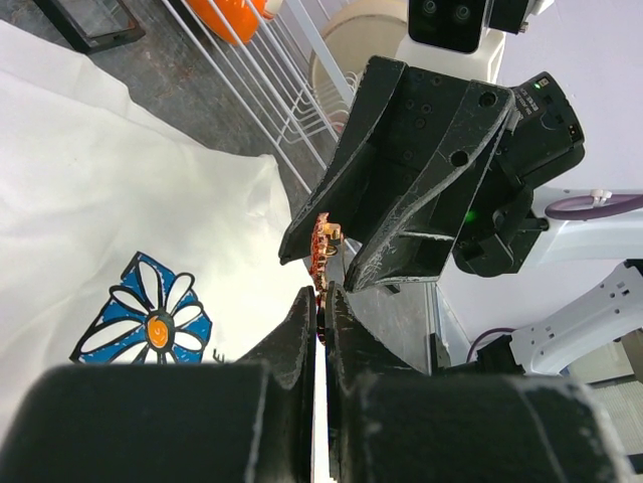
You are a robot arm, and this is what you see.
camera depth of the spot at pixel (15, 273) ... 6.3 inches.
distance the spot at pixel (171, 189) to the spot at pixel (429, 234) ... 6.5 inches.
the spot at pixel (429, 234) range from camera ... 7.6 inches.
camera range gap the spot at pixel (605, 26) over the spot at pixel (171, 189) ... 12.5 inches.
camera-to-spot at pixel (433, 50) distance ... 8.5 inches.
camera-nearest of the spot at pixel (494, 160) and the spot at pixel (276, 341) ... The spot at pixel (276, 341).
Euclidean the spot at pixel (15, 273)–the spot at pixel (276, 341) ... 5.4 inches.
